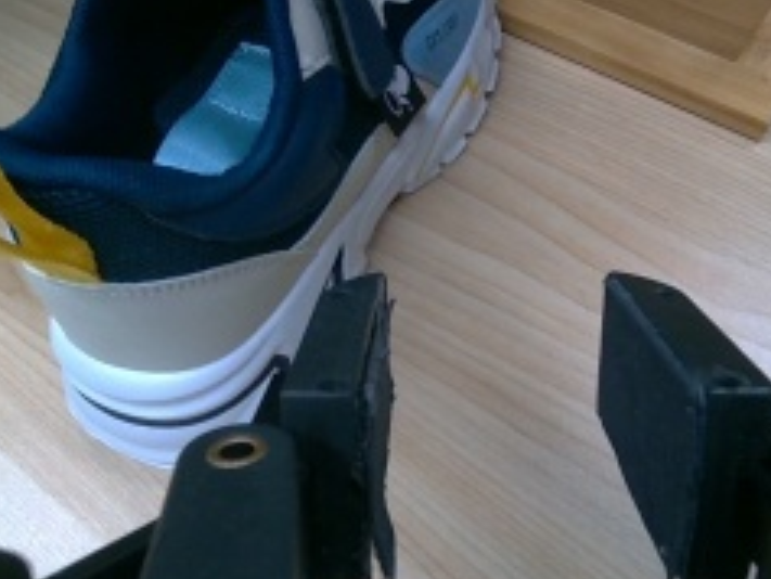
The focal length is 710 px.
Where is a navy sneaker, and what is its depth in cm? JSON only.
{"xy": [274, 79], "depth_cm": 15.9}
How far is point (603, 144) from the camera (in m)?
0.248
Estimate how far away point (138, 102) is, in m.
0.188
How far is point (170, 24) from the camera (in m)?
0.191
